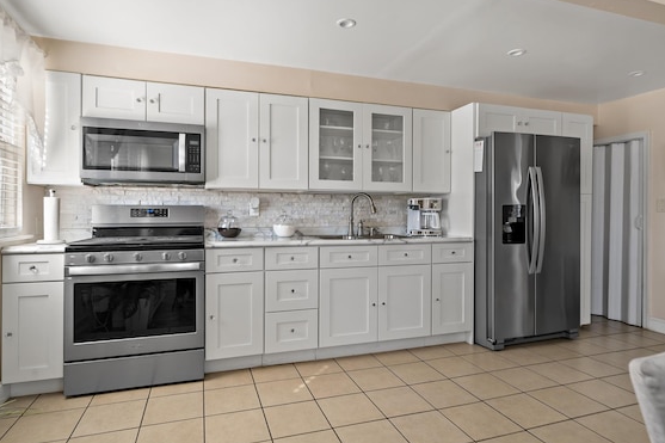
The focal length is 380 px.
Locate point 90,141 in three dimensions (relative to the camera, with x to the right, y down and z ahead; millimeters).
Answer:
(-1734, -572, 2725)

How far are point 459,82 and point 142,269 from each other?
3246 mm

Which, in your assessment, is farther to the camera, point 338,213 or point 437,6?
point 338,213

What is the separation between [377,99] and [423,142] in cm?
59

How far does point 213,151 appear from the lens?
3051 mm

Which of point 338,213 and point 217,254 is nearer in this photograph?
point 217,254

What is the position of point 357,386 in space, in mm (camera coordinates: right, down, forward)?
(170, 1123, 2622)

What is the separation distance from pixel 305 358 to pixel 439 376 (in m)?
1.04

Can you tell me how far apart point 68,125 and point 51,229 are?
2.49 feet

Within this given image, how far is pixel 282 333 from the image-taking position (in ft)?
9.72

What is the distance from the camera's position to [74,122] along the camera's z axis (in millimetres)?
2768

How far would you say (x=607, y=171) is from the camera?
4397 millimetres

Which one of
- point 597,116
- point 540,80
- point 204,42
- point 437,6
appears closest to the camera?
point 437,6

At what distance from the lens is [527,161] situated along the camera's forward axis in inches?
132

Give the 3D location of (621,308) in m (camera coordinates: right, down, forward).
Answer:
(3.18, 0.96, 4.25)

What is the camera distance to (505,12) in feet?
8.00

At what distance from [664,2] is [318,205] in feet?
8.74

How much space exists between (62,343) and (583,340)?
13.9 feet

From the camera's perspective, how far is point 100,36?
2775 millimetres

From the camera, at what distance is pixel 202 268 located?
2.71 m

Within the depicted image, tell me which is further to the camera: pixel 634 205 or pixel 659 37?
pixel 634 205

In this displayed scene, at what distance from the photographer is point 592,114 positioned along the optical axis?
446 cm

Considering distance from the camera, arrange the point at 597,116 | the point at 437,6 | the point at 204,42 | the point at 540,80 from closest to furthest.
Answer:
the point at 437,6 < the point at 204,42 < the point at 540,80 < the point at 597,116
